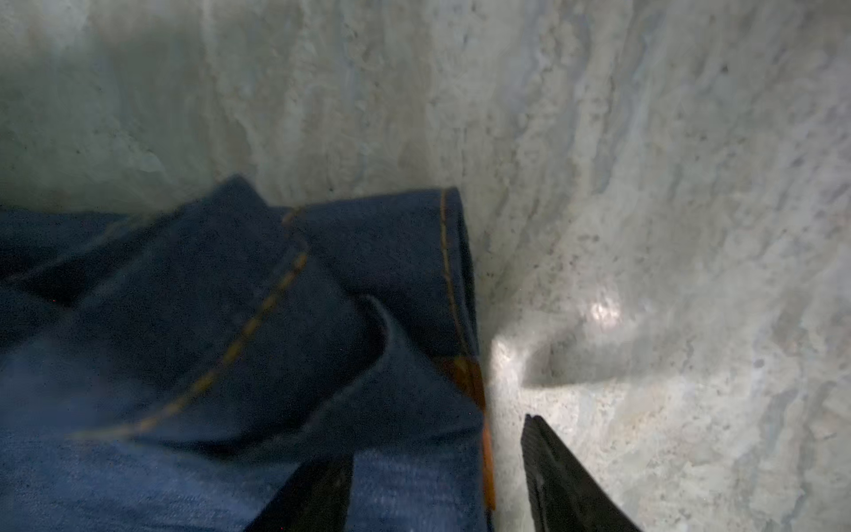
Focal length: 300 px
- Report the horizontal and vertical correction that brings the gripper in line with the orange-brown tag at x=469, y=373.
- 1.2 cm to the right; 1.6 cm up
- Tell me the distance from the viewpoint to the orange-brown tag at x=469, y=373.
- 9.6 cm
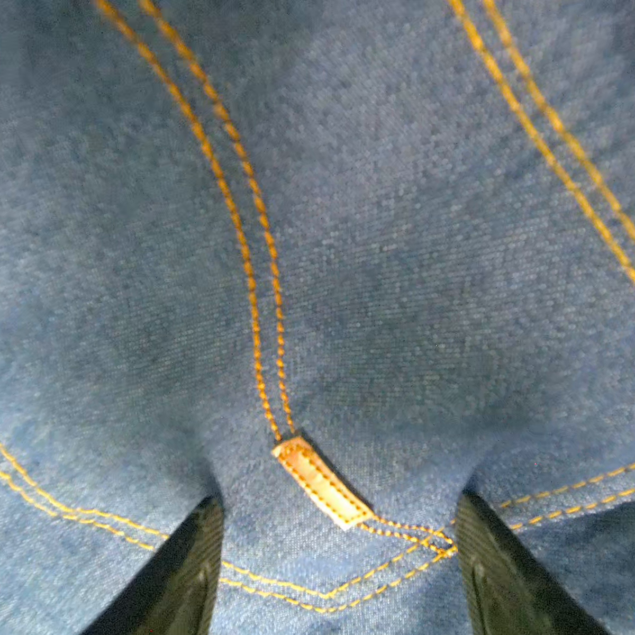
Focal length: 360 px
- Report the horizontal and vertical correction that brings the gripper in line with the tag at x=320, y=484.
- 0.3 cm to the left; 1.1 cm up
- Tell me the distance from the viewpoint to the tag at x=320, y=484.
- 9.2 cm
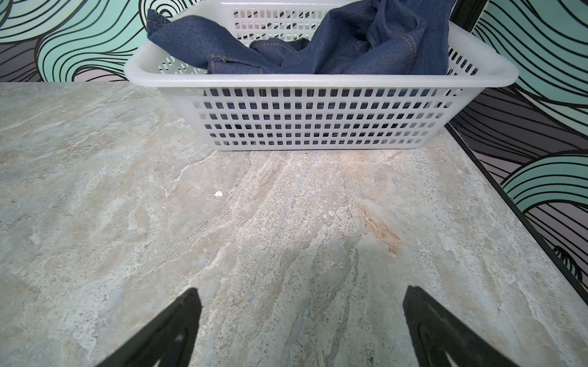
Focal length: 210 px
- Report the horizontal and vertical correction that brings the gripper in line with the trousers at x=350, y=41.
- 6.8 cm to the right; 12.3 cm up
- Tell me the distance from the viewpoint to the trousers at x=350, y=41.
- 28.7 cm
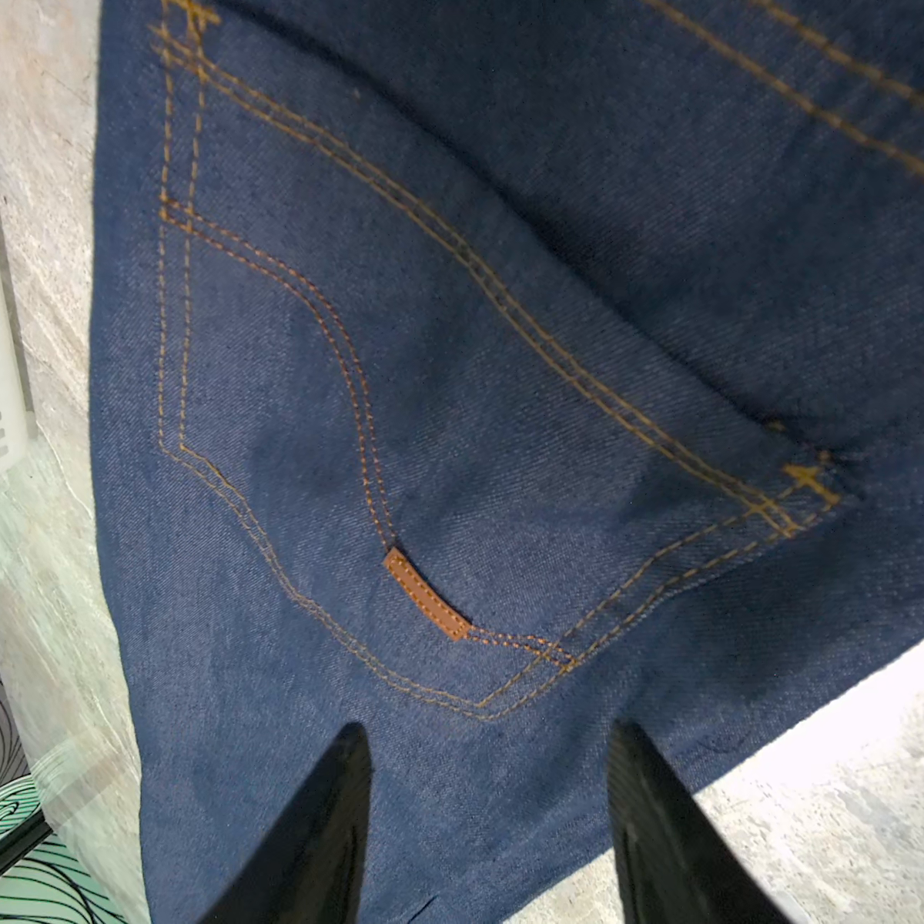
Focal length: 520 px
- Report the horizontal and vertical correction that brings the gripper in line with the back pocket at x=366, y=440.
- 3.0 cm to the left; 3.0 cm up
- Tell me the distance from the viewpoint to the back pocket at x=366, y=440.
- 13.9 cm
